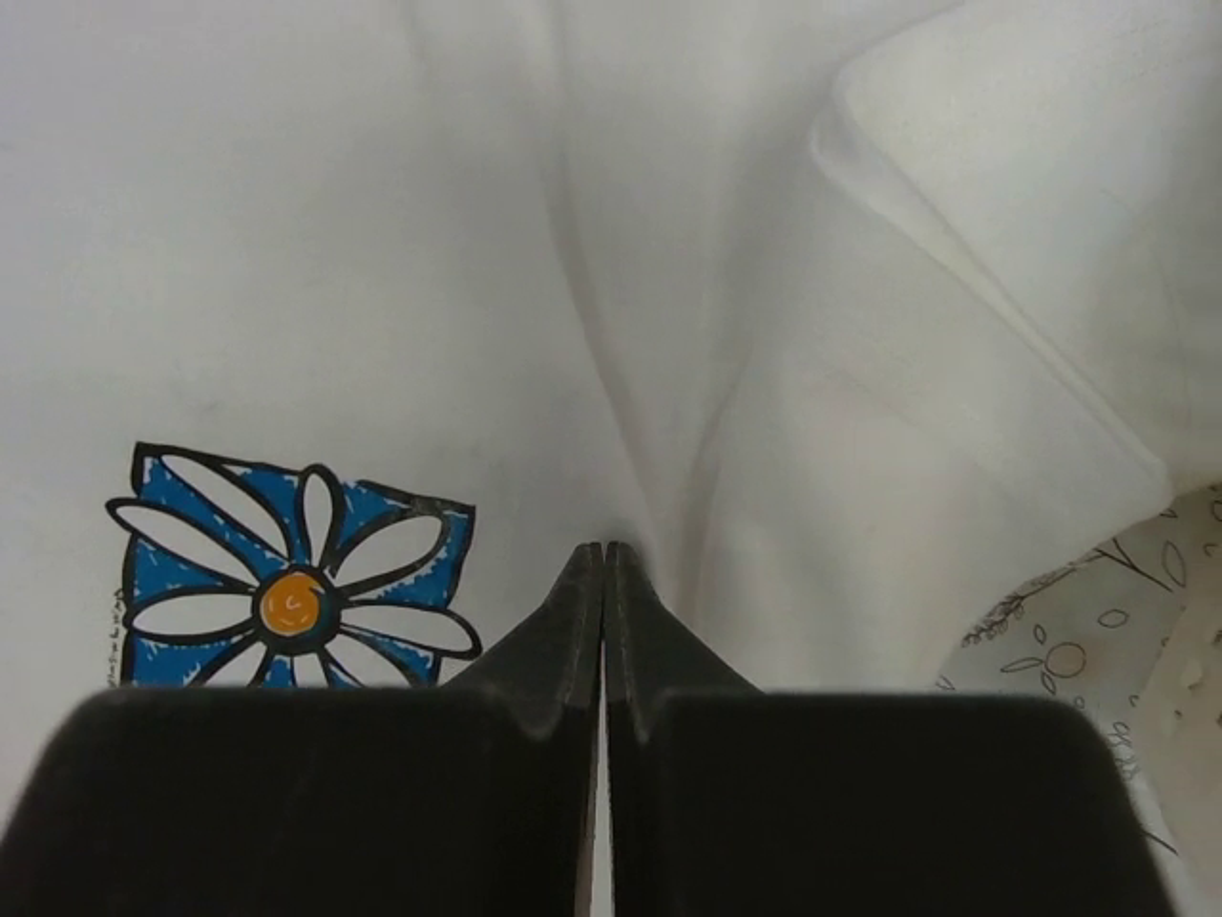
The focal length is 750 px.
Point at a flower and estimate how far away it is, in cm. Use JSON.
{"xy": [270, 574], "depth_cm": 16.3}
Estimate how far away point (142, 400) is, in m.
0.154
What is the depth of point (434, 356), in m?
0.151
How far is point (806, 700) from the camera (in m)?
0.034
